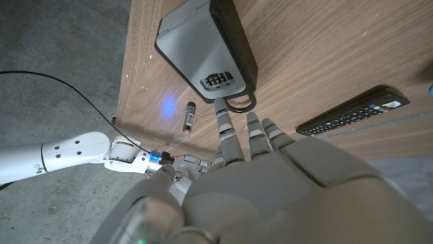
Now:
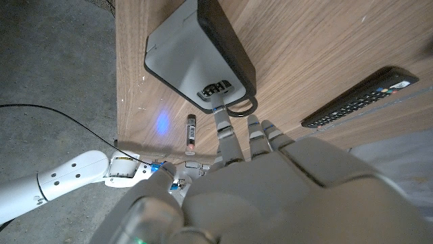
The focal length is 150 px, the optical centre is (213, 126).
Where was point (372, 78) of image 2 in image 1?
[367, 95]
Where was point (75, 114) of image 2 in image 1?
[77, 86]
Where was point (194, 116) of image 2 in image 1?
[194, 104]
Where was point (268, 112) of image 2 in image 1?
[265, 113]
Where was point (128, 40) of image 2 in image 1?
[142, 16]
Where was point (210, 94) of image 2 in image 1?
[212, 84]
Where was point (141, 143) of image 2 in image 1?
[139, 124]
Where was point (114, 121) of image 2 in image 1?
[114, 100]
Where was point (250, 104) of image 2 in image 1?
[249, 101]
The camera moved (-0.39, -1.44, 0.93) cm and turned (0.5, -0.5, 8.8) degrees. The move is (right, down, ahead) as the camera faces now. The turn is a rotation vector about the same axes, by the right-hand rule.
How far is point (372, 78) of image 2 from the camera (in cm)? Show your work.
Match in image 1: (367, 95)
Lens distortion: small, but non-square pixels can throw off triangulation
Estimated depth ≈ 23.3 cm
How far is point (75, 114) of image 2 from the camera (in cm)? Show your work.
Match in image 1: (77, 86)
Lens distortion: small
Without the rotation = (77, 86) rotated by (-0.5, 0.5, -8.8) degrees = (75, 109)
Parallax in y = 109 - 114 = -5 px, too small to triangulate
Estimated depth ≈ 68.4 cm
